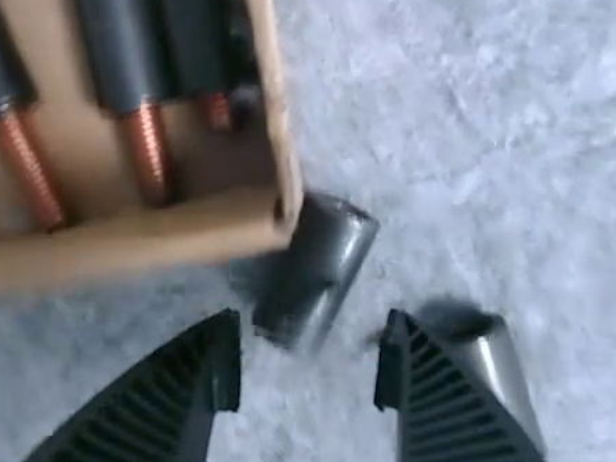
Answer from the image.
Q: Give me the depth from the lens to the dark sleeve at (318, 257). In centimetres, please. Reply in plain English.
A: The dark sleeve at (318, 257) sits 13 centimetres from the camera.
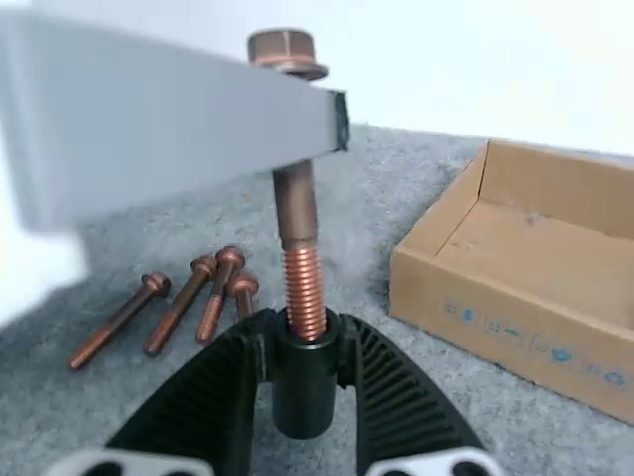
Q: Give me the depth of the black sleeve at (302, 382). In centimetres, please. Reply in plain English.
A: The black sleeve at (302, 382) sits 12 centimetres from the camera.
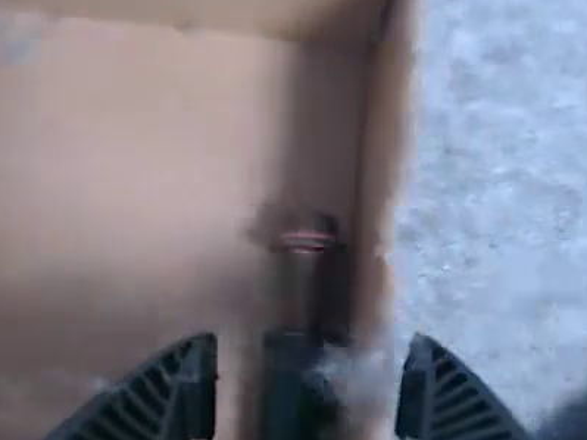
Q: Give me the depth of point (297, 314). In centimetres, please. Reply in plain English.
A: Point (297, 314) sits 17 centimetres from the camera.
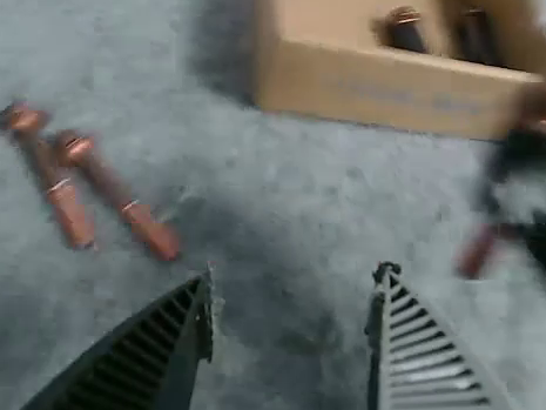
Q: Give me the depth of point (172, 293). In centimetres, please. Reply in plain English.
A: Point (172, 293) sits 12 centimetres from the camera.
